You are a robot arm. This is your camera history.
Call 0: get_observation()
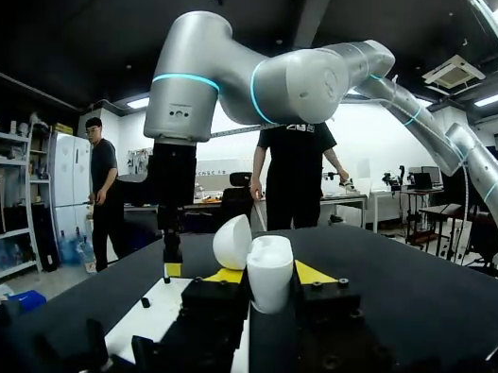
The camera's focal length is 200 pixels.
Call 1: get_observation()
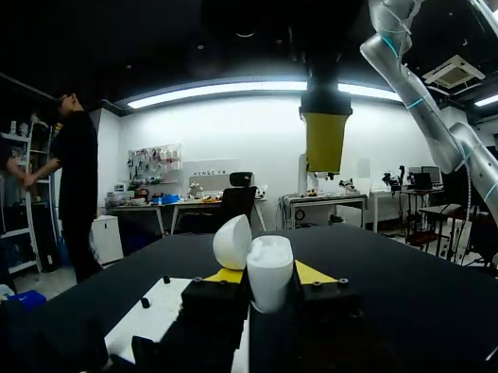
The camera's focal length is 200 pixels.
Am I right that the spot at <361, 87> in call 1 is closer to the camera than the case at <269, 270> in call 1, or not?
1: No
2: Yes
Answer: 1: No
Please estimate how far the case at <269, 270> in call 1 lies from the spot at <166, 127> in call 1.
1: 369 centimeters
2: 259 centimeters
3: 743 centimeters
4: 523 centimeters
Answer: 1: 369 centimeters
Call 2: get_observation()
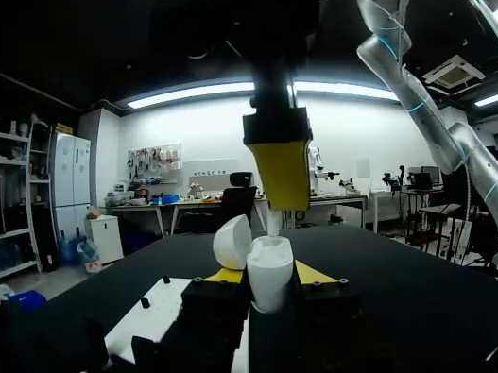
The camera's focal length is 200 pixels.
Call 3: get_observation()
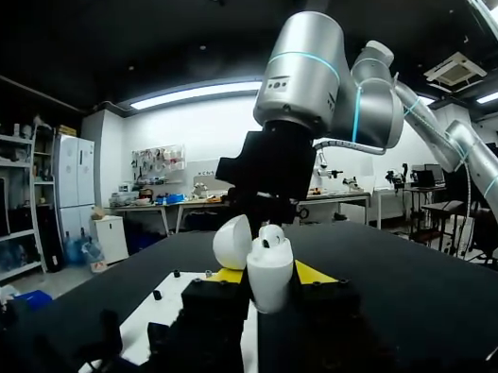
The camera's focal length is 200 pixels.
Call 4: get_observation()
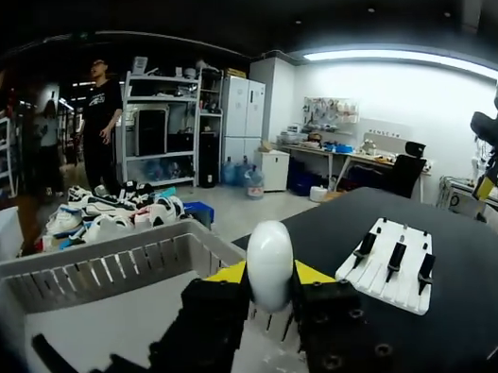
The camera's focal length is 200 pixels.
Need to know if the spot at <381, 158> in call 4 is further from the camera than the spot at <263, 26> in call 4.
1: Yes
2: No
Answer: 2: No
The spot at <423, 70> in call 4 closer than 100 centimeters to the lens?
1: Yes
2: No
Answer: 2: No
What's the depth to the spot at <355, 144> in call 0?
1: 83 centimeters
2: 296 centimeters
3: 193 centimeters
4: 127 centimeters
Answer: 2: 296 centimeters
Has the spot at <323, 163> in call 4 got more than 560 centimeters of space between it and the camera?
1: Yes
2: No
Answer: 2: No
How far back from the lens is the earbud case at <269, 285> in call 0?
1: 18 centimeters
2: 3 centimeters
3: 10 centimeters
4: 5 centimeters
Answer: 3: 10 centimeters
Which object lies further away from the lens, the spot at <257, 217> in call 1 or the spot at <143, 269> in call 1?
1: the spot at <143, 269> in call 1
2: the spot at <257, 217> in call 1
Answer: 2: the spot at <257, 217> in call 1
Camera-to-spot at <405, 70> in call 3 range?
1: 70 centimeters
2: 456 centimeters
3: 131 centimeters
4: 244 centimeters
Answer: 4: 244 centimeters
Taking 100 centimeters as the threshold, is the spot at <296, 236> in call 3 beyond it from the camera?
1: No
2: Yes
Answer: 1: No
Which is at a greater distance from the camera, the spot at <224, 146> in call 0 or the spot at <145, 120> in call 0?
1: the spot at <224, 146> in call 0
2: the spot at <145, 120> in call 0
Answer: 1: the spot at <224, 146> in call 0
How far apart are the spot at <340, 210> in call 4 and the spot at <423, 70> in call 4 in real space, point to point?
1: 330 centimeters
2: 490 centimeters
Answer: 1: 330 centimeters
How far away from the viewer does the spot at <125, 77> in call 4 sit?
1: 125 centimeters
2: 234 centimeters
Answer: 2: 234 centimeters
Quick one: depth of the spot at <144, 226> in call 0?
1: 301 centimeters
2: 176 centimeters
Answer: 1: 301 centimeters
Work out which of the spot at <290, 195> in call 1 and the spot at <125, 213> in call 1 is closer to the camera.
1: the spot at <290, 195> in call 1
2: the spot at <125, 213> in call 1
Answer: 1: the spot at <290, 195> in call 1
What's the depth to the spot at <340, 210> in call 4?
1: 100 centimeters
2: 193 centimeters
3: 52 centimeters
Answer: 3: 52 centimeters
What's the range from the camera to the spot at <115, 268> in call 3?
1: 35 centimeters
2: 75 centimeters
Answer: 1: 35 centimeters
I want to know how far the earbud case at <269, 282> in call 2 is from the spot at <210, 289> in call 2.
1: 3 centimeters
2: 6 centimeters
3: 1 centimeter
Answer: 1: 3 centimeters
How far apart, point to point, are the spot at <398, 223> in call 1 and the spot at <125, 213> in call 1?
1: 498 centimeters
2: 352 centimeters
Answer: 1: 498 centimeters
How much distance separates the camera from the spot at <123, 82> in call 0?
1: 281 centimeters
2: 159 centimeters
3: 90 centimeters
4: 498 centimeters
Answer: 1: 281 centimeters
